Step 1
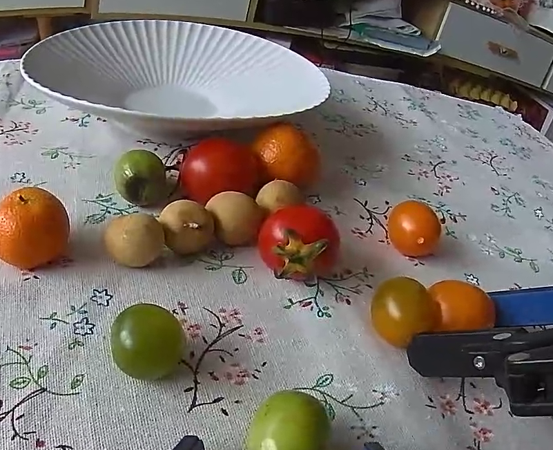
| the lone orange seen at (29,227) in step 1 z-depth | 196 millimetres |
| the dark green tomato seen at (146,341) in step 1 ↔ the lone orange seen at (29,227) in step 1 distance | 76 millimetres |
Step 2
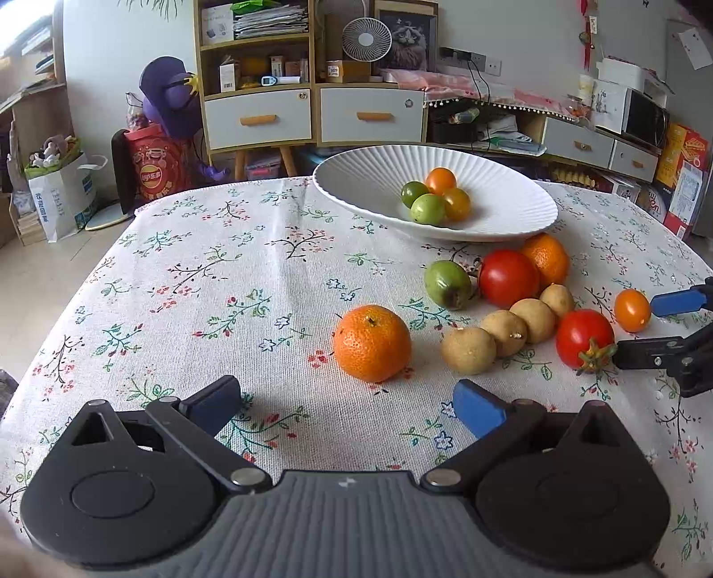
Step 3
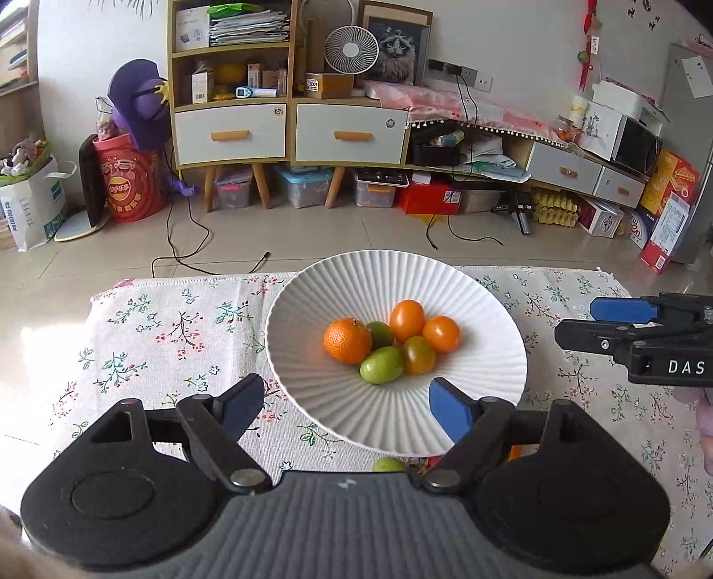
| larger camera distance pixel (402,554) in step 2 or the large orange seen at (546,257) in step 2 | the large orange seen at (546,257) in step 2 |
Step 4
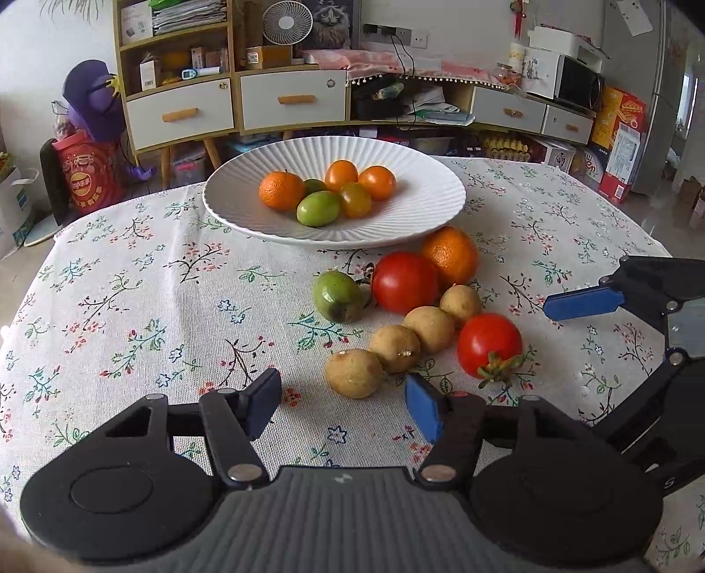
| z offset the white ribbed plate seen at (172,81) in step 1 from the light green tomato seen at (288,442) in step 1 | 245 millimetres |
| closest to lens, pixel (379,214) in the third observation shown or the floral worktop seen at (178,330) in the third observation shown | the floral worktop seen at (178,330) in the third observation shown |
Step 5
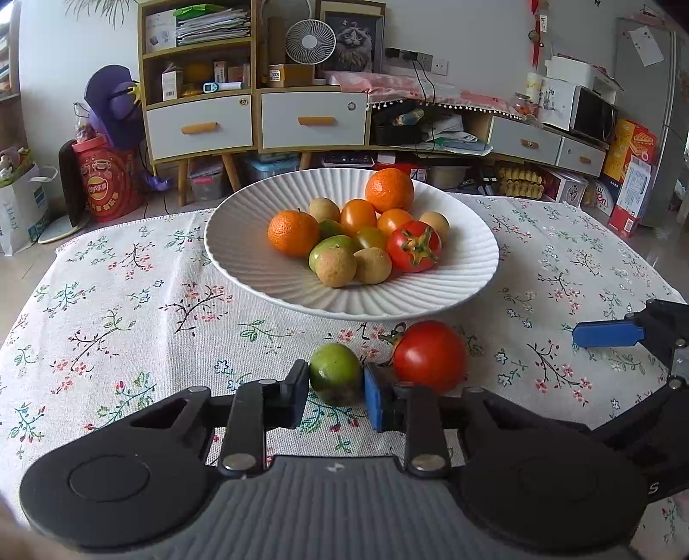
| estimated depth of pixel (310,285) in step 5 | 199 millimetres |
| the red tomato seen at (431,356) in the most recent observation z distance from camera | 147 millimetres |
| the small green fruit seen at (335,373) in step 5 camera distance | 142 millimetres |
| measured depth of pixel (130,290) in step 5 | 217 millimetres |
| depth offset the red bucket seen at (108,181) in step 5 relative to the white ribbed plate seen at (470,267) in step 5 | 714 millimetres |
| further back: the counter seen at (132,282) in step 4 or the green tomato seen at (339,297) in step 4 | the counter |
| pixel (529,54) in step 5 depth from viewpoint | 1063 millimetres |
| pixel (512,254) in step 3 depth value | 1076 millimetres |
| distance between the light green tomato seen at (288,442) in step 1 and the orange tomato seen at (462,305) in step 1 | 115 millimetres |
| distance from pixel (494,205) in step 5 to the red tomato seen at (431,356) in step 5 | 307 millimetres |
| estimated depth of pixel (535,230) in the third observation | 1237 millimetres |
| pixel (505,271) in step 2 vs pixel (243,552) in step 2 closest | pixel (243,552) in step 2 |
